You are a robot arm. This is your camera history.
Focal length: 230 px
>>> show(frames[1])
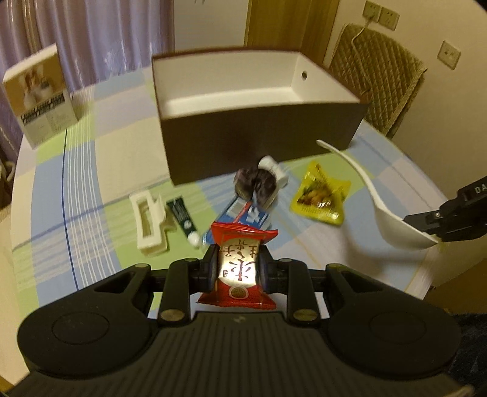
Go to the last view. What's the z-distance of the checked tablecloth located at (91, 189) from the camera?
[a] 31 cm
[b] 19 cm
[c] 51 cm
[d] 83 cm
[a] 31 cm
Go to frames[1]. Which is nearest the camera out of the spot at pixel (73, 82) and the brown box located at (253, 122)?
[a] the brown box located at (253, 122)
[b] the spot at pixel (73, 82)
[a] the brown box located at (253, 122)
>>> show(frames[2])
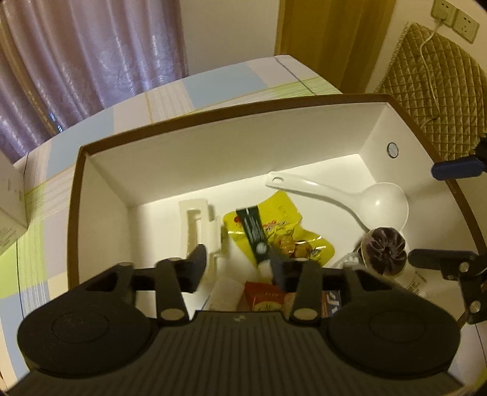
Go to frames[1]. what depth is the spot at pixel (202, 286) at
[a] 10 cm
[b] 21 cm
[a] 10 cm
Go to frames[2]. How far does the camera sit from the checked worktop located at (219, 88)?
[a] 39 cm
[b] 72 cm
[a] 39 cm
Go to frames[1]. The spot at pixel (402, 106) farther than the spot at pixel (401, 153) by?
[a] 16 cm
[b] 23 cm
[b] 23 cm
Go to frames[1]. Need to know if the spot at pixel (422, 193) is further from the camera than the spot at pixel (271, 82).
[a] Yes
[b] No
[b] No
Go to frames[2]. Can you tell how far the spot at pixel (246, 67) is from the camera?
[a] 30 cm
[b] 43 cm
[b] 43 cm
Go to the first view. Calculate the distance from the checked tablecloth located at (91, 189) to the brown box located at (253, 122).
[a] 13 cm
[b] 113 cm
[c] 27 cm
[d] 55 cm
[c] 27 cm
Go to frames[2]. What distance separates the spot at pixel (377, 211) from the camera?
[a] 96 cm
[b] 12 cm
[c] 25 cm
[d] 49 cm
[c] 25 cm
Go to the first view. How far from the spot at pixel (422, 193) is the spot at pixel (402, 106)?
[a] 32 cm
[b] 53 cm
[b] 53 cm
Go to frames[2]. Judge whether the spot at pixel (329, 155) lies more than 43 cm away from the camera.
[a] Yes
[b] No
[b] No
